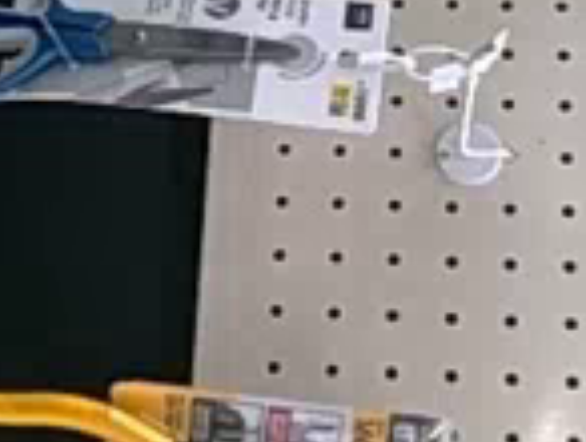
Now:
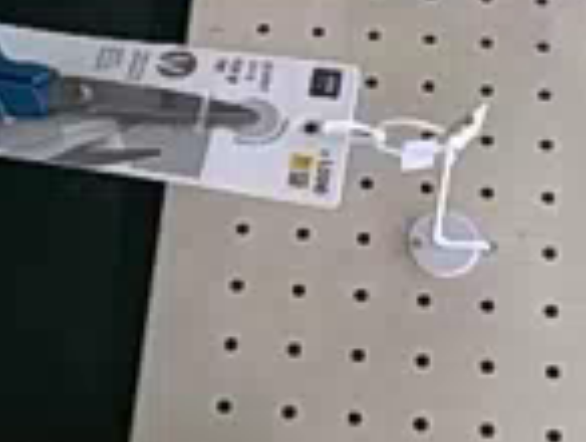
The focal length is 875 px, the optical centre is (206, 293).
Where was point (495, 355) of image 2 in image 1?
[517, 254]
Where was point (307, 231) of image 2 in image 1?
[343, 148]
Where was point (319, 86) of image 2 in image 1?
[352, 19]
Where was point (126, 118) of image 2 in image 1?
[180, 59]
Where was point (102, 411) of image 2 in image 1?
[166, 320]
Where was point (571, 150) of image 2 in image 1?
out of view
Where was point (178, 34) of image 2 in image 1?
out of view
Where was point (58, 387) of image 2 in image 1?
[125, 300]
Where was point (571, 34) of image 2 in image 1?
out of view
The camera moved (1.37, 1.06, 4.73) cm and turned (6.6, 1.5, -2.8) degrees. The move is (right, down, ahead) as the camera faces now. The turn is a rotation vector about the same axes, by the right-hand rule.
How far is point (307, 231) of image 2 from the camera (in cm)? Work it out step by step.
In image 1: (343, 148)
Lens distortion: small
Corrected for the turn = (343, 148) rotated by (-6.6, -1.5, 2.8) degrees = (322, 257)
Shift in y = 257 - 231 = 26 px
Pixels from centre = 257 - 293 = -36 px
Depth = (focal length · move down - pixels from centre · move ahead) / shift = (875 · 1.06 - (-36) · 4.73) / 26 = (927.5 - (-170.28)) / 26 = 1097.78 / 26 = 42.2 cm
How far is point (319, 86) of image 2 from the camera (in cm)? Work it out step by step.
In image 1: (352, 19)
Lens distortion: small
Corrected for the turn = (352, 19) rotated by (-6.6, -1.5, 2.8) degrees = (335, 134)
Shift in y = 134 - 86 = 48 px
Pixels from centre = 134 - 293 = -159 px
Depth = (focal length · move down - pixels from centre · move ahead) / shift = (875 · 1.06 - (-159) · 4.73) / 48 = (927.5 - (-752.07)) / 48 = 1679.57 / 48 = 35.0 cm
